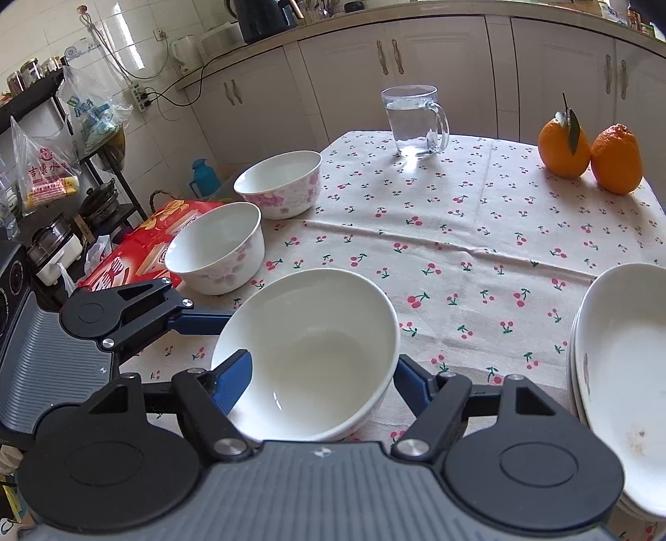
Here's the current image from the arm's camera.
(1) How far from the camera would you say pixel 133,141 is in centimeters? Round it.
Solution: 129 cm.
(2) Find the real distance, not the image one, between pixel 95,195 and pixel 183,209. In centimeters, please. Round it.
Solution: 93 cm.
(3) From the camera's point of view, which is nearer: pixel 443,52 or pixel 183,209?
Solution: Pixel 183,209.
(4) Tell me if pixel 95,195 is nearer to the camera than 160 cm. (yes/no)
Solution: Yes.
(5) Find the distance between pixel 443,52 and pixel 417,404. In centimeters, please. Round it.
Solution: 113 cm.
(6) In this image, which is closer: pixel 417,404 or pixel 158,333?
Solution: Pixel 417,404.
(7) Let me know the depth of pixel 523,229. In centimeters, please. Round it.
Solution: 26 cm.
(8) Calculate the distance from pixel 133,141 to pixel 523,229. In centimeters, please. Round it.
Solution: 173 cm.
